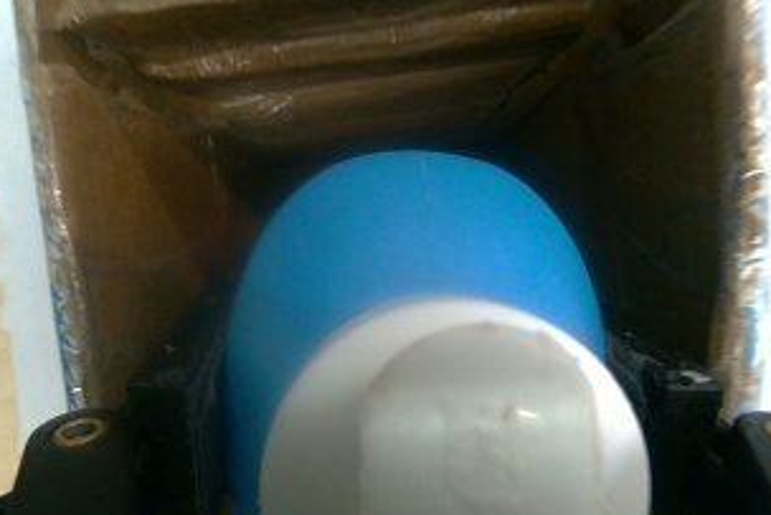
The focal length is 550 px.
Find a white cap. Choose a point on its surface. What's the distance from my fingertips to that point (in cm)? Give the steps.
Where the fingertips would meet: pixel (390, 323), depth ≈ 11.4 cm
White cap: pixel (455, 470), depth ≈ 5.6 cm
Forward = object depth - fingertip depth = 5.6 - 11.4 = -5.8 cm
Right of the fingertips ≈ 0.2 cm
Down from the fingertips ≈ 1.1 cm
Straight-line distance = √(forward² + right² + down²) = √((-5.8)² + 0.2² + 1.1²) = 5.9 cm
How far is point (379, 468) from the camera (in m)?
0.057
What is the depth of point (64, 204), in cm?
8.5
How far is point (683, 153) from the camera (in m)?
0.086
